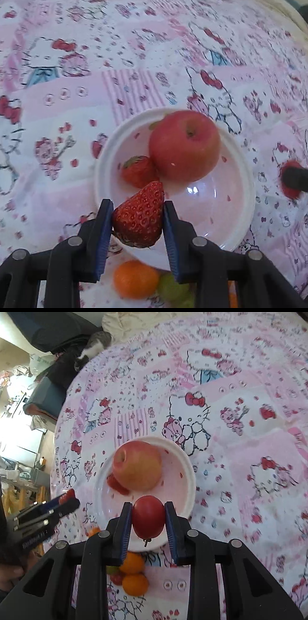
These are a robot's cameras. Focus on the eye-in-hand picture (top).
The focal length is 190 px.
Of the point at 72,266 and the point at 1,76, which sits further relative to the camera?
the point at 1,76

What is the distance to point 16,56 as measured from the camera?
0.698ft

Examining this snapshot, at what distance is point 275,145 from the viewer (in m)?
0.283

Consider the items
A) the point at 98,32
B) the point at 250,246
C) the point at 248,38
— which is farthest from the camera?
the point at 248,38

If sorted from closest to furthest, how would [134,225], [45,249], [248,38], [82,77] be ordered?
1. [134,225]
2. [45,249]
3. [82,77]
4. [248,38]

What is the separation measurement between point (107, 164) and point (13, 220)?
122mm

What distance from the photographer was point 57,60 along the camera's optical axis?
24.1 centimetres

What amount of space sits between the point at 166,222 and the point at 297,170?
0.403ft

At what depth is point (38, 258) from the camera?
6.1 cm

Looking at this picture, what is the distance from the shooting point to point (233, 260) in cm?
6.6

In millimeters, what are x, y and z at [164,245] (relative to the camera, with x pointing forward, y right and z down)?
(189, 13, 99)

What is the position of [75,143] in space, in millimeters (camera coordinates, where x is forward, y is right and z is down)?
(203, -89, -12)

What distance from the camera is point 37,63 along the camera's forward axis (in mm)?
230

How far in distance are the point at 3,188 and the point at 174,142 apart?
7.61 inches

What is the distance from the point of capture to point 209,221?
218 mm

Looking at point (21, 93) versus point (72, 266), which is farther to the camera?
point (21, 93)

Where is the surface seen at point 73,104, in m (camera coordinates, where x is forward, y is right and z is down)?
(0.218, -0.101, -0.063)

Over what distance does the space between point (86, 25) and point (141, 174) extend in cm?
31.5

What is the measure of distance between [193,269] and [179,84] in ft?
0.885

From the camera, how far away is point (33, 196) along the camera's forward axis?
0.168 m

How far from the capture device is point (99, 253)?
7.2cm

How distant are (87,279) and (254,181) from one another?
0.765 ft

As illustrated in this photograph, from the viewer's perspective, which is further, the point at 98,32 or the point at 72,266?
the point at 98,32
